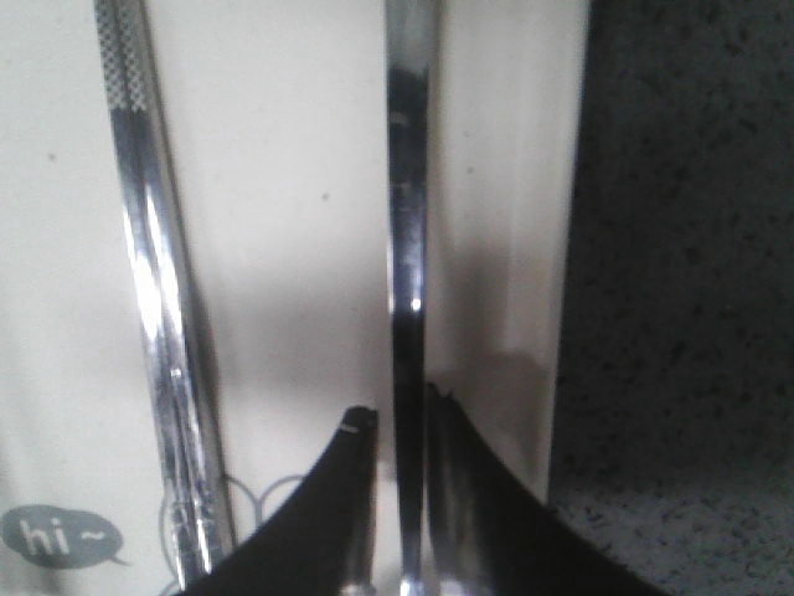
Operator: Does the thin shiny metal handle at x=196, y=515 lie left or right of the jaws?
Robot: Easy: left.
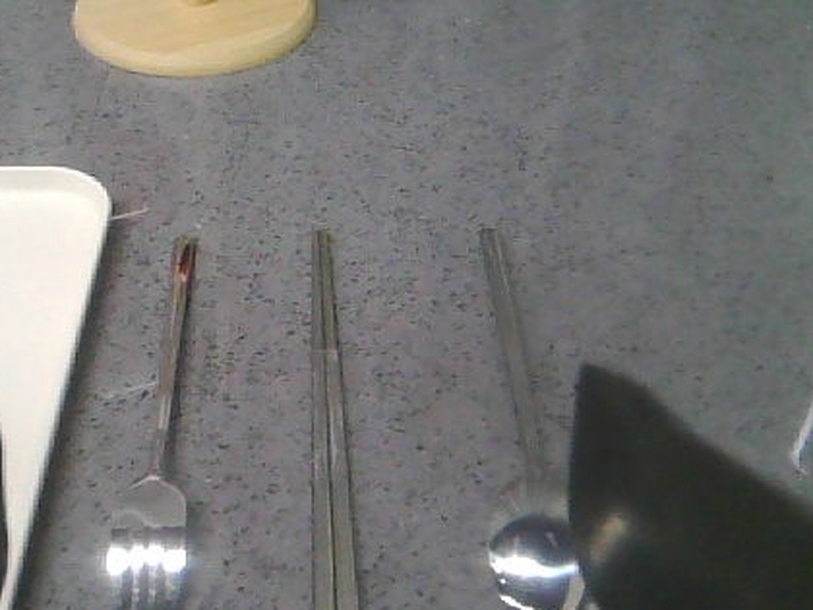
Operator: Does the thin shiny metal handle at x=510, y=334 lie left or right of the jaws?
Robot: Easy: right.
